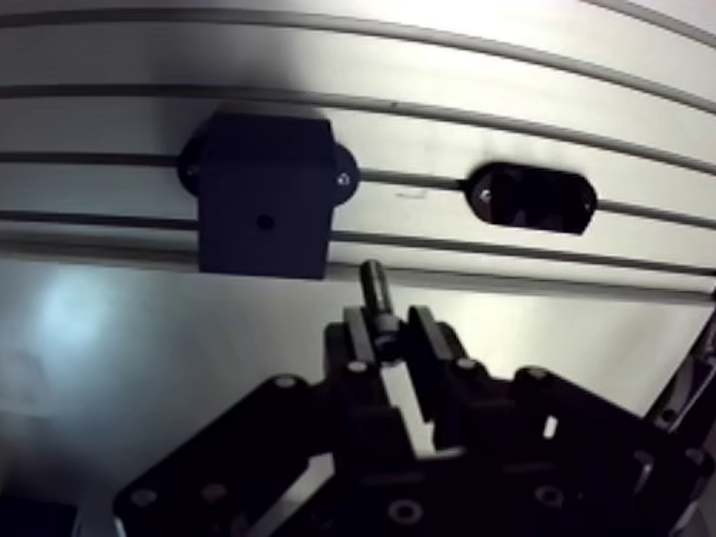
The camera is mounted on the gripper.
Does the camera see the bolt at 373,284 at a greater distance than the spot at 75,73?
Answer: no
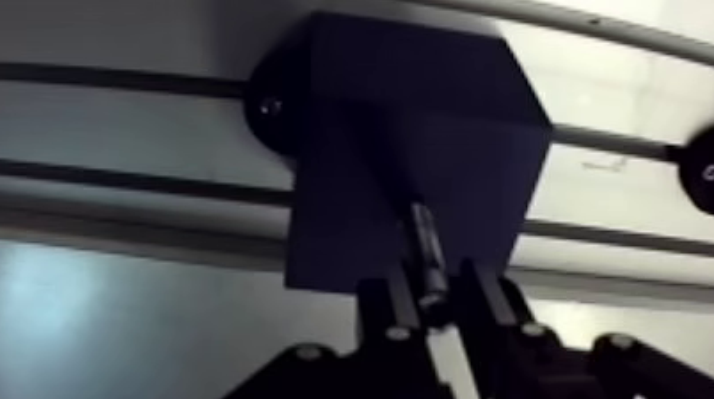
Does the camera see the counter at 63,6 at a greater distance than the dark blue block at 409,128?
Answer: yes
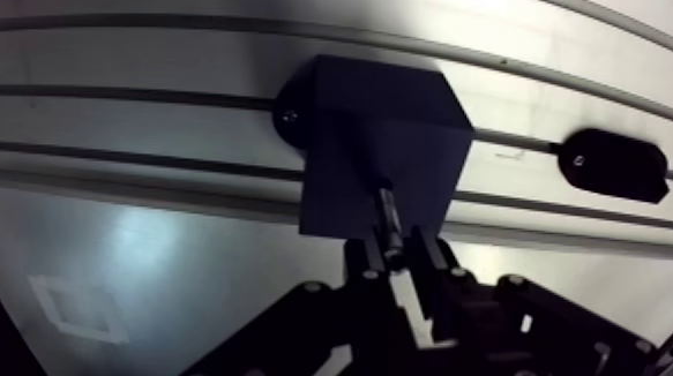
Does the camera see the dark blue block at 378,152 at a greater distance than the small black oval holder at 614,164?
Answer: no
